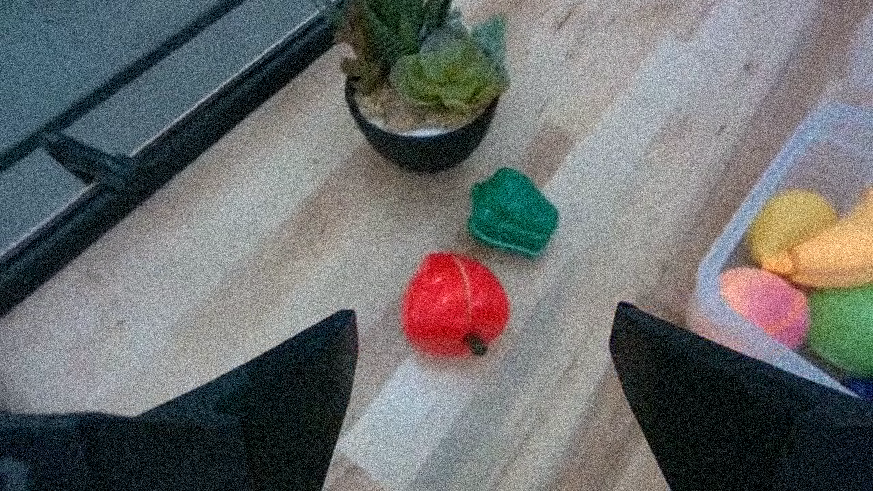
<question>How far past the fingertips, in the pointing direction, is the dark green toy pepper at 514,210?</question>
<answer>The approach depth from the fingertips to the dark green toy pepper at 514,210 is about 160 mm.</answer>
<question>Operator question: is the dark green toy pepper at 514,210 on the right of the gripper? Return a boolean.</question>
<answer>True</answer>
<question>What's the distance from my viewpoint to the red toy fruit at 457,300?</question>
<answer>The red toy fruit at 457,300 sits 229 mm from the camera.</answer>
